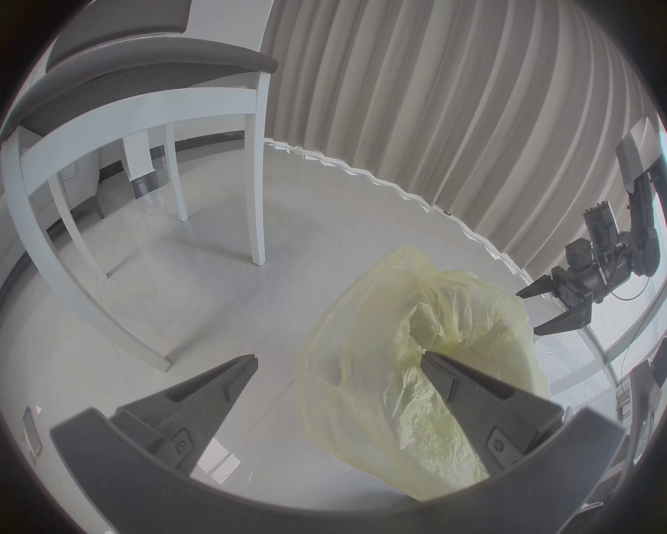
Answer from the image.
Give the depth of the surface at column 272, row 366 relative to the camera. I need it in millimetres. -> The camera sees the surface at column 272, row 366 at a depth of 311 mm.
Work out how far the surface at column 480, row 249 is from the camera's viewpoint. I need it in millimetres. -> The z-distance from the camera to the surface at column 480, row 249 is 922 mm.
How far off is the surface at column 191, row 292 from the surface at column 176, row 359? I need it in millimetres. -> The surface at column 176, row 359 and the surface at column 191, row 292 are 164 mm apart.
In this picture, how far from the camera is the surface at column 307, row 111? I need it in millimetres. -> The camera sees the surface at column 307, row 111 at a depth of 1168 mm.
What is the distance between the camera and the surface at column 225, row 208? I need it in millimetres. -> The surface at column 225, row 208 lies at roughly 616 mm from the camera.
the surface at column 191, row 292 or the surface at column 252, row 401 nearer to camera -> In this photo, of the surface at column 191, row 292 and the surface at column 252, row 401, the one closer to the camera is the surface at column 252, row 401.
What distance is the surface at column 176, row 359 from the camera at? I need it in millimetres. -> From the lens, the surface at column 176, row 359 is about 259 mm away.
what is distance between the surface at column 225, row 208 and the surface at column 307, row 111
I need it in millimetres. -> From the surface at column 225, row 208 to the surface at column 307, row 111 it is 1195 mm.
